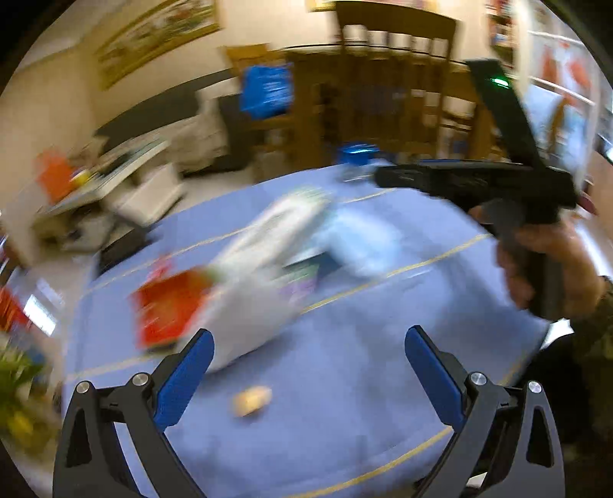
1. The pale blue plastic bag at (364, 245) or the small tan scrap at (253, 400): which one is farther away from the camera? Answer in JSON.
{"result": "pale blue plastic bag"}
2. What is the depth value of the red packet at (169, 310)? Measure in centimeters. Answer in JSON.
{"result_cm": 21.6}
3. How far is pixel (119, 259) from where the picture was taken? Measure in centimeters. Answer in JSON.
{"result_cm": 31.2}
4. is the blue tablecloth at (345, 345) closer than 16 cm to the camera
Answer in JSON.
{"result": false}
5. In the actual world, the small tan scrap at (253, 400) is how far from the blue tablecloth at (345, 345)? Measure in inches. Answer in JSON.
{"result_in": 3.7}
